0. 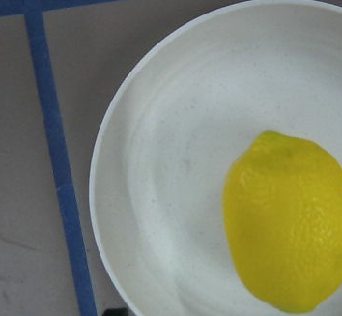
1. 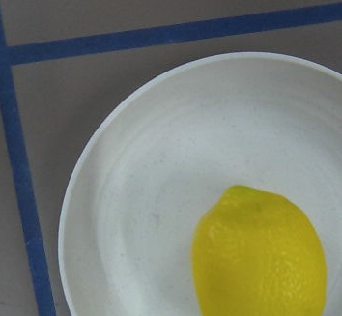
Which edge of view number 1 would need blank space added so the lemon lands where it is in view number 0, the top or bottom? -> bottom
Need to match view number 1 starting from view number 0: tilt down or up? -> up
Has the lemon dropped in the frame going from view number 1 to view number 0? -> no
